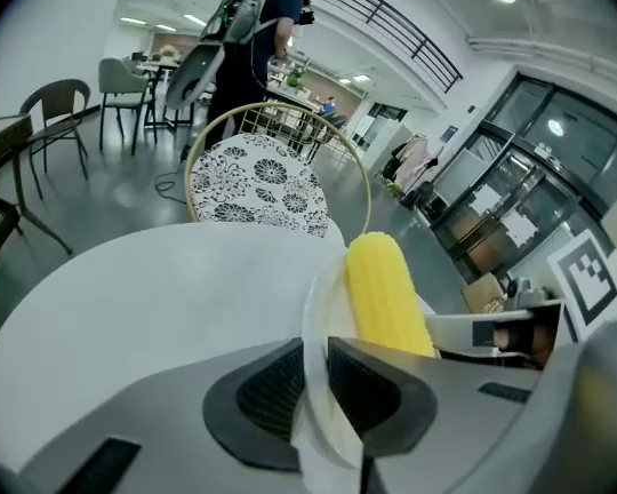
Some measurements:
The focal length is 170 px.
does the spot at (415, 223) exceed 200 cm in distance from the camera Yes.
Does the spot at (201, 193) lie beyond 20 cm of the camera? Yes.
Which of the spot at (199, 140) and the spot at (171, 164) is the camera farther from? The spot at (171, 164).
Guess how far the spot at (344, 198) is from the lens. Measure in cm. 225 cm.
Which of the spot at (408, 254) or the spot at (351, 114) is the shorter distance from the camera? The spot at (408, 254).
